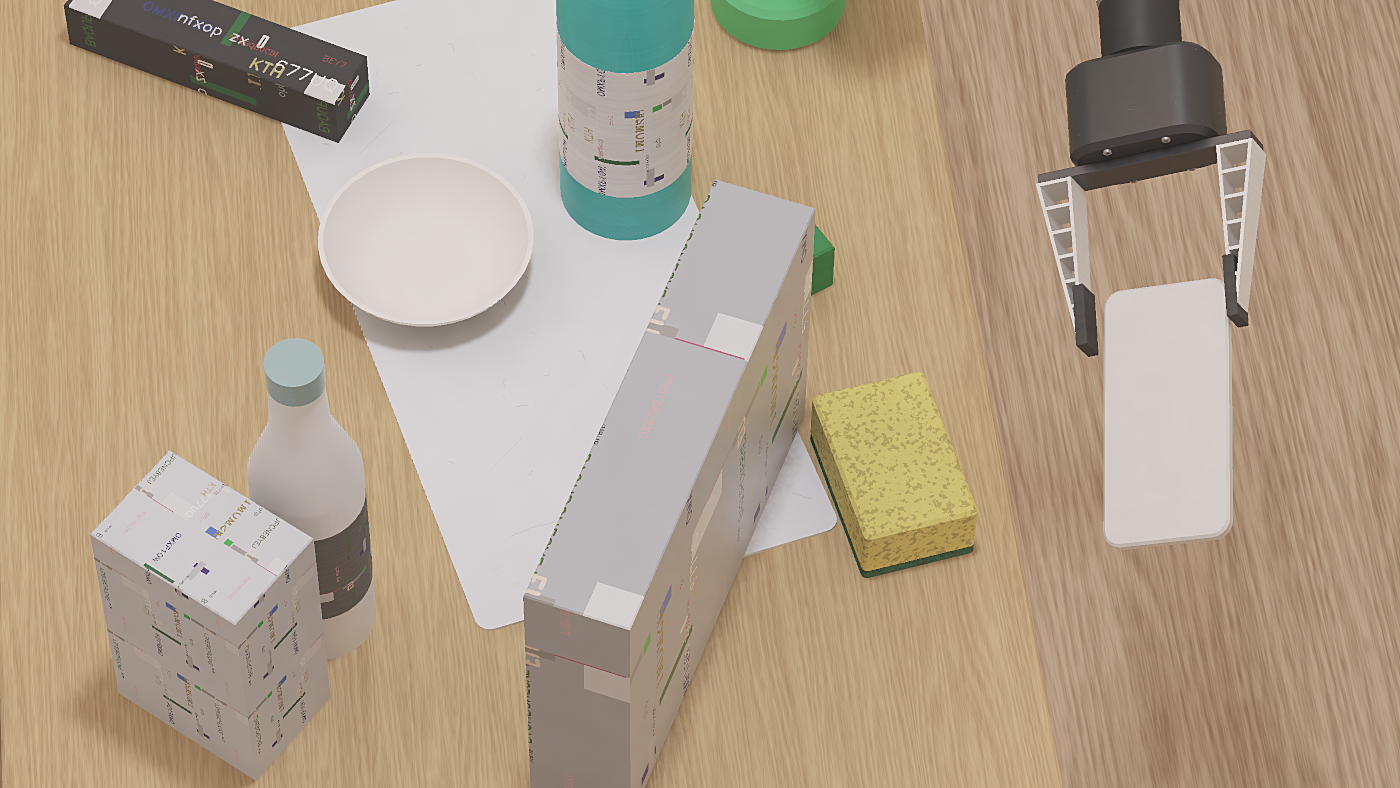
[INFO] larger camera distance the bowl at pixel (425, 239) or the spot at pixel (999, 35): spot at pixel (999, 35)
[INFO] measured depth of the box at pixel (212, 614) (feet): 7.3
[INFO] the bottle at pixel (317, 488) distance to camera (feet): 7.4
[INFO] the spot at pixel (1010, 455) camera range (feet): 11.0
